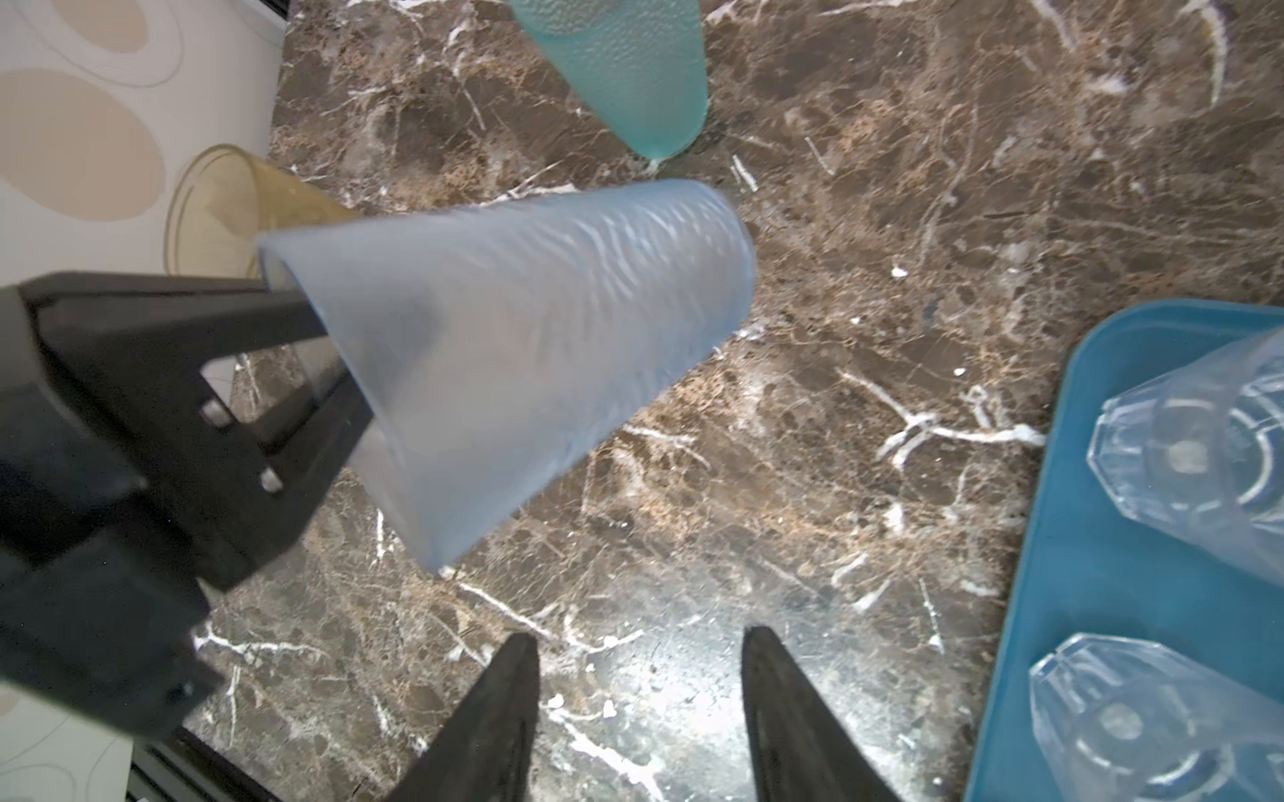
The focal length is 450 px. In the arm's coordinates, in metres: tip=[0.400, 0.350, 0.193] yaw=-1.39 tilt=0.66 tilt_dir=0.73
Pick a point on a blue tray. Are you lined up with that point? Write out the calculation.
Blue tray: pixel (1107, 577)
Spot straight below the gripper: (757, 519)
Offset right in the image ≈ 0.153 m
Offset up in the image ≈ -0.014 m
Image right, in the arm's axes = (cos(yaw), sin(yaw)) = (cos(-1.39), sin(-1.39)) = (0.180, -0.984)
Image up, in the arm's axes = (-sin(yaw), cos(yaw)) = (0.984, 0.180)
Move = offset right × image right + offset up × image up = 0.153 × (0.180, -0.984) + (-0.014) × (0.984, 0.180) = (0.014, -0.153) m
Goal = tip + move = (0.400, 0.350) + (0.014, -0.153) = (0.414, 0.197) m
Distance to move = √(0.014² + (-0.153)²) = 0.154 m
Lined up (within 0.02 m)? 0.154 ≥ 0.02, so no
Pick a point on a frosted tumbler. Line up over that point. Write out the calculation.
Frosted tumbler: pixel (1147, 728)
Spot straight below the gripper: (757, 519)
Offset right in the image ≈ 0.129 m
Offset up in the image ≈ -0.041 m
Image right, in the arm's axes = (cos(yaw), sin(yaw)) = (cos(-1.39), sin(-1.39)) = (0.180, -0.984)
Image up, in the arm's axes = (-sin(yaw), cos(yaw)) = (0.984, 0.180)
Move = offset right × image right + offset up × image up = 0.129 × (0.180, -0.984) + (-0.041) × (0.984, 0.180) = (-0.017, -0.134) m
Goal = tip + move = (0.400, 0.350) + (-0.017, -0.134) = (0.383, 0.216) m
Distance to move = √((-0.017)² + (-0.134)²) = 0.135 m
Already lined up (within 0.02 m)? 0.135 ≥ 0.02, so no
